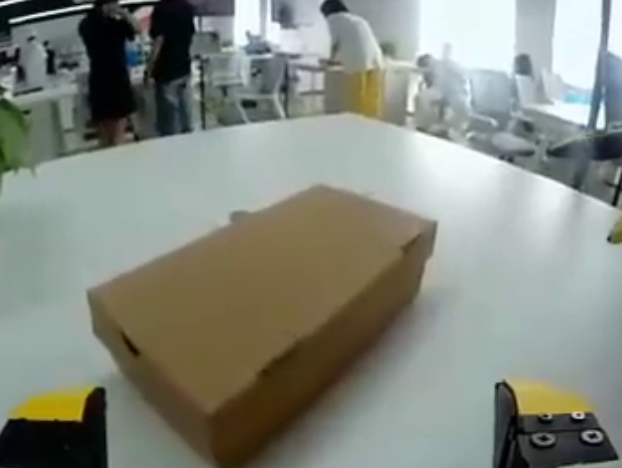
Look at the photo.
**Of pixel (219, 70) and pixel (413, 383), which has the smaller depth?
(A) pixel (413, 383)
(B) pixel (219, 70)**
A

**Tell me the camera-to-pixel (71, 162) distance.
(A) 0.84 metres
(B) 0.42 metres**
A

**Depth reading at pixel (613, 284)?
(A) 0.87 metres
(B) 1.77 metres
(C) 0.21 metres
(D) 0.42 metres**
D

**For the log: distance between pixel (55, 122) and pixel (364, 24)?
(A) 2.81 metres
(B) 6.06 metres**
A

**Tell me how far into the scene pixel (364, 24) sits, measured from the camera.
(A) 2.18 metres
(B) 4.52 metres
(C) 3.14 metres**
C

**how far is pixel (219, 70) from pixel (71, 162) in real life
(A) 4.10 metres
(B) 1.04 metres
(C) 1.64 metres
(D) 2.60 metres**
A

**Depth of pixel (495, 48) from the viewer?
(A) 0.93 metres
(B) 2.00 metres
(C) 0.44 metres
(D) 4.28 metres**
D

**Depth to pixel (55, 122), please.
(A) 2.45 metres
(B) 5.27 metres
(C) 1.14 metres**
A

